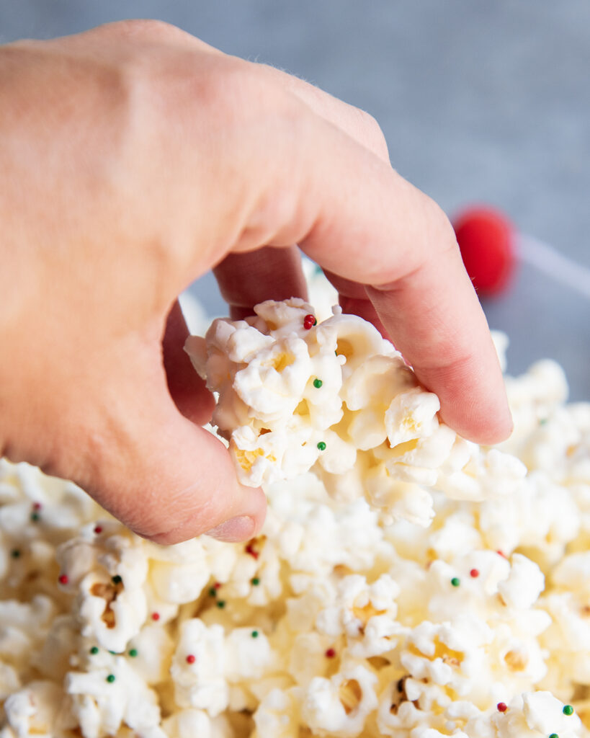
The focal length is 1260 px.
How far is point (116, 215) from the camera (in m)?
0.209
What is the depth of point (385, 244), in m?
0.232
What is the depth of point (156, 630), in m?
0.313
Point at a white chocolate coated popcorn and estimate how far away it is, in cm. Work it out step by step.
Pixel: (339, 413)
Endpoints: (191, 336), (507, 493)
Apparent size = √((507 - 191)² + (493 - 336)²) = 353 px
True size ≈ 7.2 cm
Distance = focal length · true size / apparent size = 1260 · 7.2 / 353 = 25.7 cm
